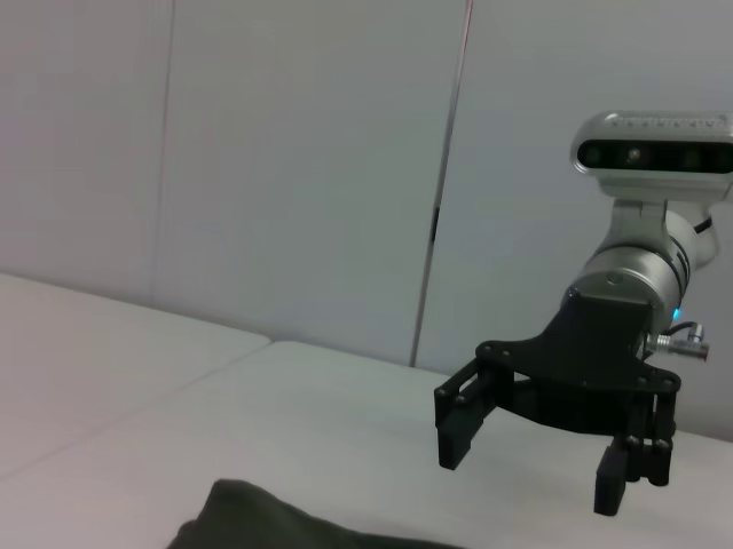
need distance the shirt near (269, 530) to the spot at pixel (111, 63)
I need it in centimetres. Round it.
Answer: 66 centimeters
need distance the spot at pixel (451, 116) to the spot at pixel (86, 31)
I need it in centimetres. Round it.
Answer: 47 centimeters
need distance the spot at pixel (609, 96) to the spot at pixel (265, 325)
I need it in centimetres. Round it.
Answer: 47 centimeters
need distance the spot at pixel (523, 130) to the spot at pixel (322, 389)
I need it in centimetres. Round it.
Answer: 35 centimeters
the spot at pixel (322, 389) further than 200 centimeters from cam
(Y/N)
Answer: N
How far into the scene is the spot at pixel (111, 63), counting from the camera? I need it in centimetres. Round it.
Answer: 87 centimeters
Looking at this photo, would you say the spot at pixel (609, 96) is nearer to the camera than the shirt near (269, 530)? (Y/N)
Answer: N
